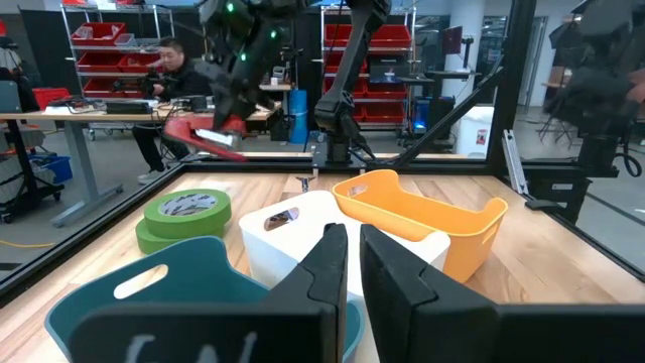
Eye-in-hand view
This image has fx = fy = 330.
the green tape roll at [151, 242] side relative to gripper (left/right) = Left.
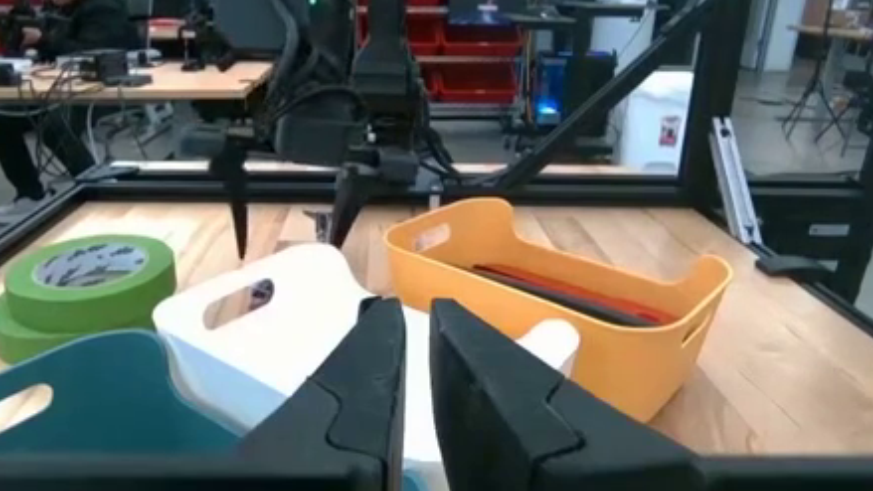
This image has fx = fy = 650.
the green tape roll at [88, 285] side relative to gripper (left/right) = Left.
